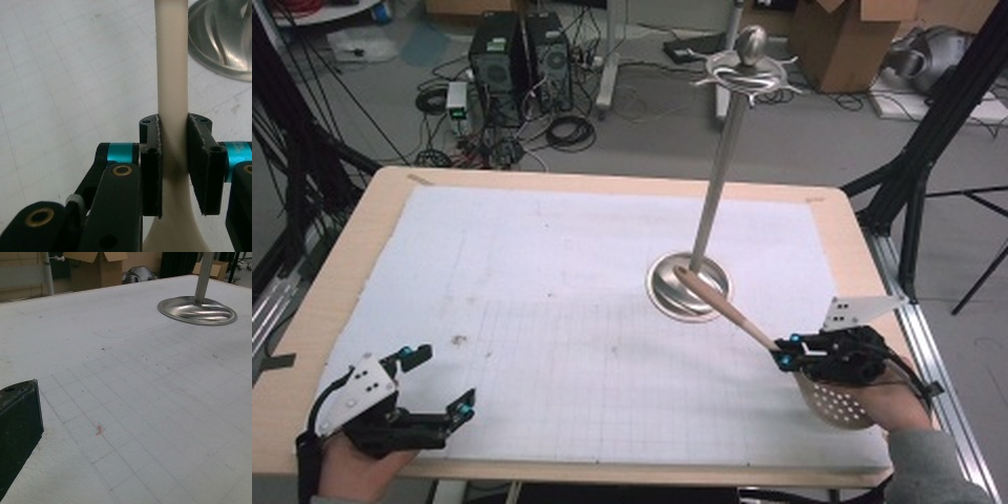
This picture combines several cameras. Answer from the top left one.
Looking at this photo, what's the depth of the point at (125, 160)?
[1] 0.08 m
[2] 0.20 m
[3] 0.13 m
1

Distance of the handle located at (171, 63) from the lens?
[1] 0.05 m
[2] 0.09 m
2

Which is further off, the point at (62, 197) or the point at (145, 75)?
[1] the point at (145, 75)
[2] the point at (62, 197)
1

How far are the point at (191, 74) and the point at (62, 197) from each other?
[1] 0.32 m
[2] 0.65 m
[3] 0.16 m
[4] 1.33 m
3

